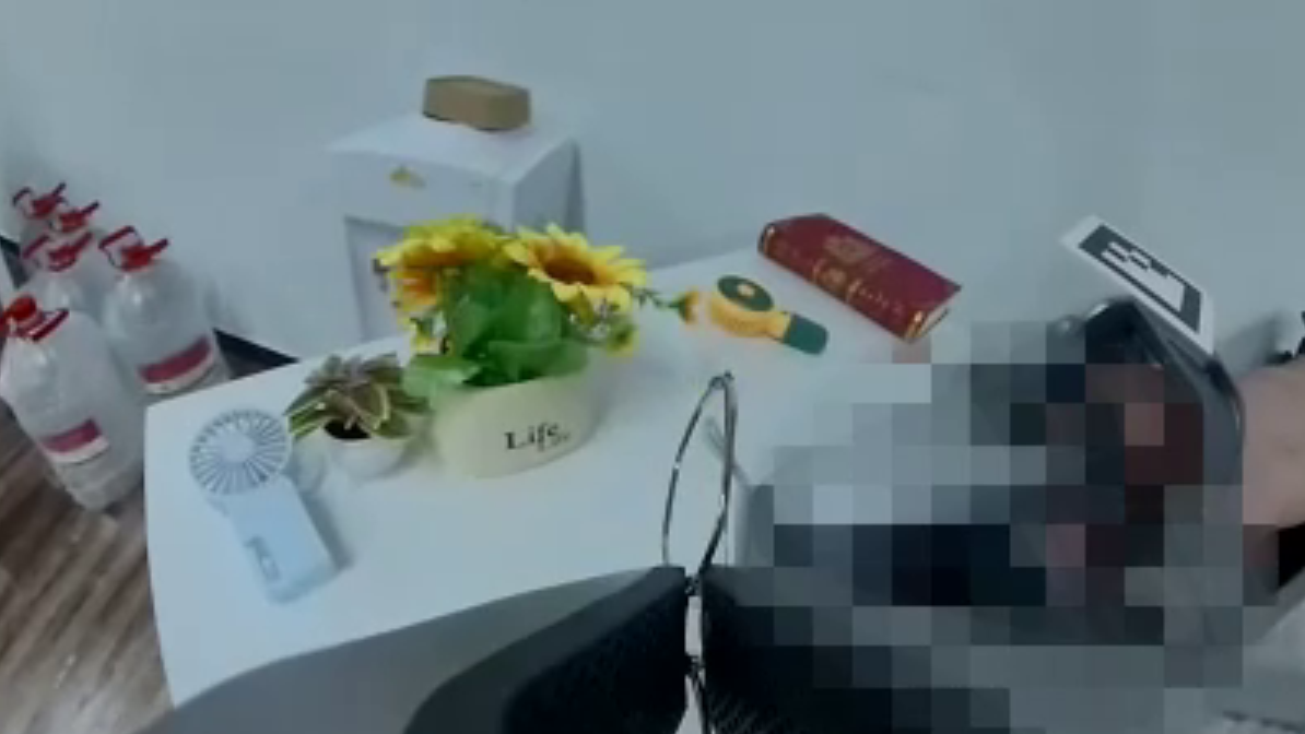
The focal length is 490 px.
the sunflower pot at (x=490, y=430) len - 11.4 cm
